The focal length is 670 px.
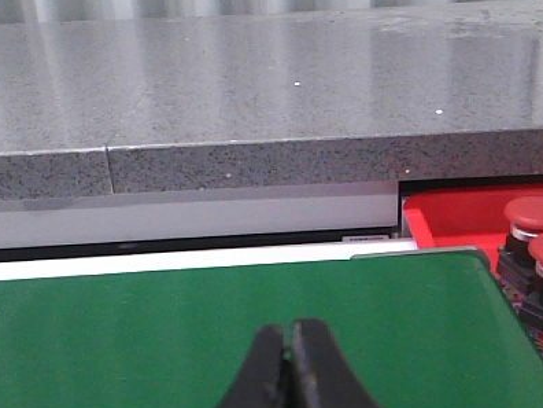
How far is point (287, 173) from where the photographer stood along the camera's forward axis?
51.1 cm

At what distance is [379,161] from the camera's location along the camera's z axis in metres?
0.505

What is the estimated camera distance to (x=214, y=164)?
0.507 metres

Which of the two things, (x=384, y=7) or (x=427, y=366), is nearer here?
(x=427, y=366)

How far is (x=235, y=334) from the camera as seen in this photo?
0.327 metres

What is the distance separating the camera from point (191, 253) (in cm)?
54.7

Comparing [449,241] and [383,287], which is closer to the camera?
[383,287]

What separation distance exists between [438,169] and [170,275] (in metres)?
0.232

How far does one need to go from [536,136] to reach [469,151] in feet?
0.162

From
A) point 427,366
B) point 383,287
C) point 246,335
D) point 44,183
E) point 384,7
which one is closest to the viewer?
point 427,366

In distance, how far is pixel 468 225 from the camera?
1.754ft

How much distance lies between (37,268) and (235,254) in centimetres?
15.5

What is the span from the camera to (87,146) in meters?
0.507

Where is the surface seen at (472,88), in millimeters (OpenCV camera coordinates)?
(175, -100, 584)

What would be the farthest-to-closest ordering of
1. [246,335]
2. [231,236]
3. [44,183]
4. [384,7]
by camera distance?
[384,7] > [231,236] > [44,183] > [246,335]

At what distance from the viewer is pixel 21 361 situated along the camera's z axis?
318 millimetres

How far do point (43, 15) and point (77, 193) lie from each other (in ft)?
1.743

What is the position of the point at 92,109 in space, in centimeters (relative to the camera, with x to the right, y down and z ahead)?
(-15.5, -8.2, 59.1)

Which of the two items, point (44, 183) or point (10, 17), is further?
point (10, 17)

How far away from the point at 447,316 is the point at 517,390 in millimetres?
56

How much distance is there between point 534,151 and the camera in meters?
0.499

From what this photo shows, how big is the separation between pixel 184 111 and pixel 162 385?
31.4cm

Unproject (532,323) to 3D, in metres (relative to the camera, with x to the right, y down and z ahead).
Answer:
(0.148, 0.068, 0.383)
